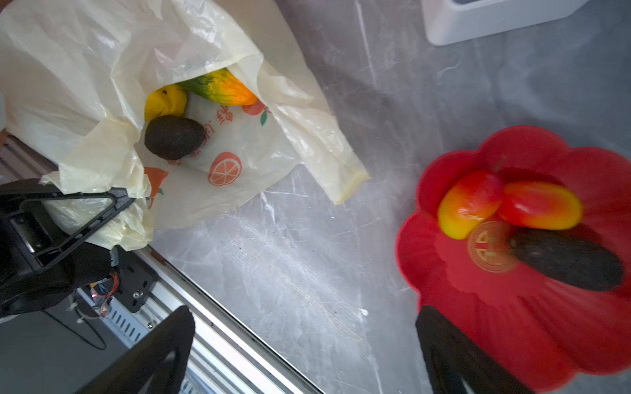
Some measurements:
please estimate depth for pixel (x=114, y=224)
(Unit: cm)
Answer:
Its depth is about 20.0 cm.
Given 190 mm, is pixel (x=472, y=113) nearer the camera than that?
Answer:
no
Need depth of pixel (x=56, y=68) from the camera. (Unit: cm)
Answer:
18.8 cm.
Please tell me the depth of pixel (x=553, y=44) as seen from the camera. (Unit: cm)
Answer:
Maybe 27.8 cm.
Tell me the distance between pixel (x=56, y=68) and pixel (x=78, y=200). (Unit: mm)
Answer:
Roughly 108 mm.
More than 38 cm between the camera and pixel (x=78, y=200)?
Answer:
no
